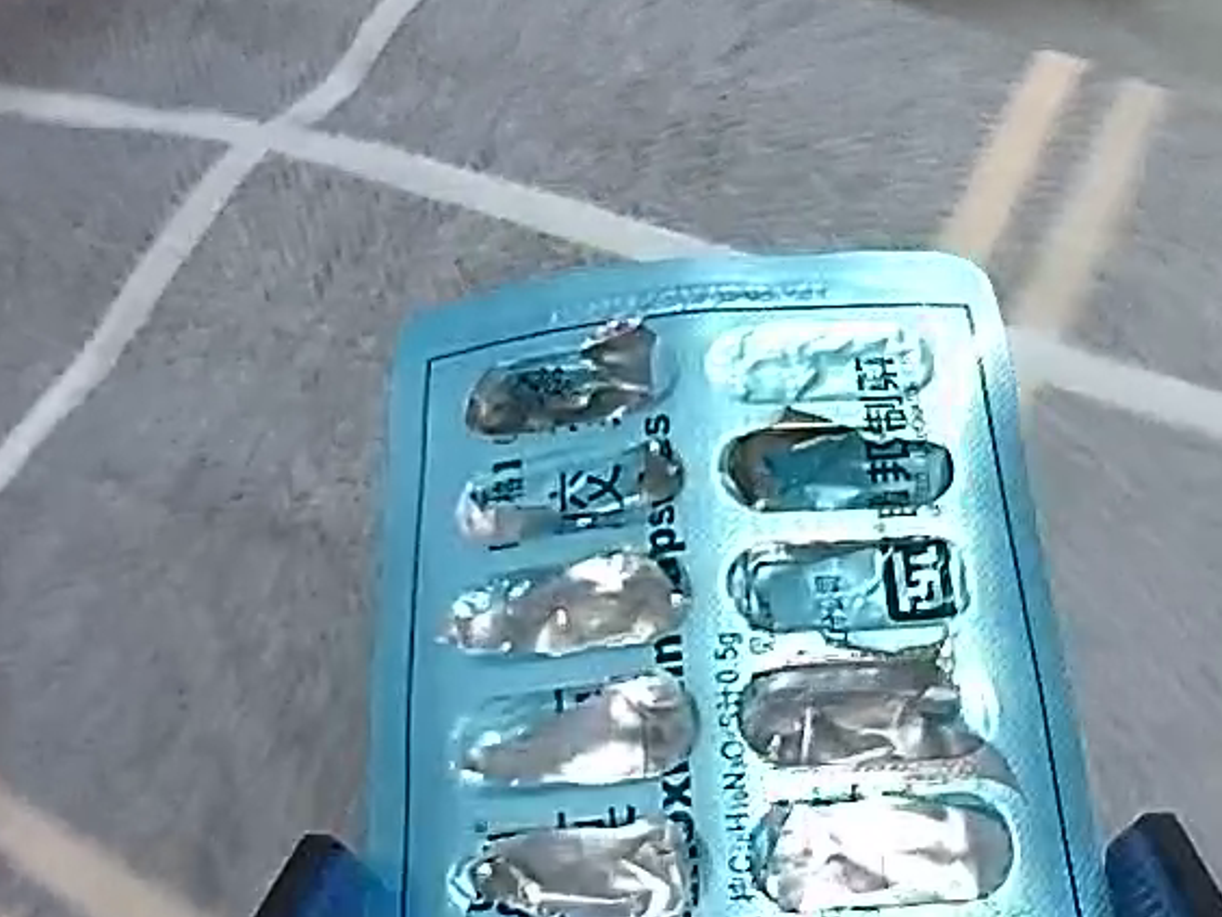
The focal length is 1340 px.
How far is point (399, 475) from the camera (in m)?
0.14
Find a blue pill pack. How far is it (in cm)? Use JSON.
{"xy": [737, 872], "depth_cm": 11.1}
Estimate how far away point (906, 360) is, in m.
0.14
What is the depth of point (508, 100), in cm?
21.2
